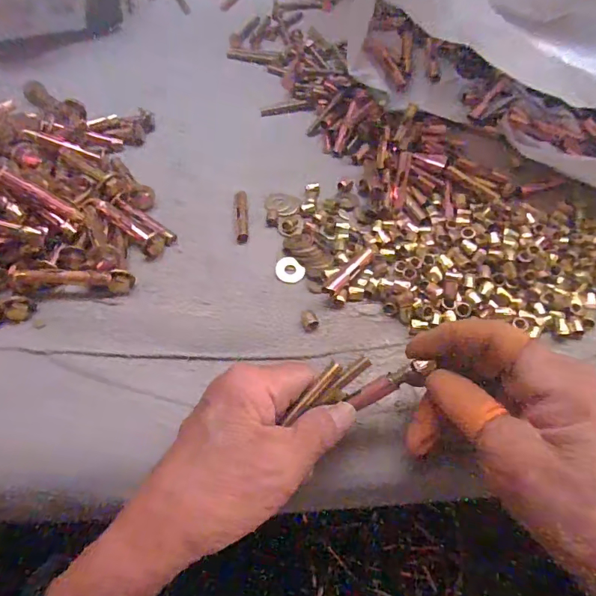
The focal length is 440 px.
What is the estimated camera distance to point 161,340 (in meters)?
0.28

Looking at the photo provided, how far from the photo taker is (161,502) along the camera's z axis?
0.18m

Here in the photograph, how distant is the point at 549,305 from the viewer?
0.29 meters

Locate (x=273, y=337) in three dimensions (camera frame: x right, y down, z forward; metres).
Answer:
(-0.016, 0.026, 0.286)

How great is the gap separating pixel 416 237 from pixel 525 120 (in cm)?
15.2

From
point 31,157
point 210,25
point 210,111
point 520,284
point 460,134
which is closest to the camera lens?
point 520,284

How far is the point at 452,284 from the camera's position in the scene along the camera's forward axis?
0.29 meters

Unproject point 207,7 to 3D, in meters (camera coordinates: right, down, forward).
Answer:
(-0.108, -0.348, 0.524)

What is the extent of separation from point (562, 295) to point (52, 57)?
534mm

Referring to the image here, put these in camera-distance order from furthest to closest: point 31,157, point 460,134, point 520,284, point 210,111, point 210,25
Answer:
1. point 210,25
2. point 210,111
3. point 460,134
4. point 31,157
5. point 520,284

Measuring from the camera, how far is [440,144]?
369mm

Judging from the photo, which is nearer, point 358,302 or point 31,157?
point 358,302

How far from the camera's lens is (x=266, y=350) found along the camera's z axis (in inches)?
11.00

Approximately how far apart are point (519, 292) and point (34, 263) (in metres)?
0.33

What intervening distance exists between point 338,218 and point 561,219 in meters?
0.16

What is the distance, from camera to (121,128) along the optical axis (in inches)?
15.20

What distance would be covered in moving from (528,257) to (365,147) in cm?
16.1

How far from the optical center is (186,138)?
0.40 metres

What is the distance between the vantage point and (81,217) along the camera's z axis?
1.061 feet

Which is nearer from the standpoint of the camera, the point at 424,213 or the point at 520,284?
the point at 520,284

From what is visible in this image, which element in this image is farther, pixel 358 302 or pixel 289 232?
pixel 289 232

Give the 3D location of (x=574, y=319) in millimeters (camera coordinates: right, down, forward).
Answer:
(180, 14, 285)

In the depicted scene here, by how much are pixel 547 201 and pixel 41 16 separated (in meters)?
0.52
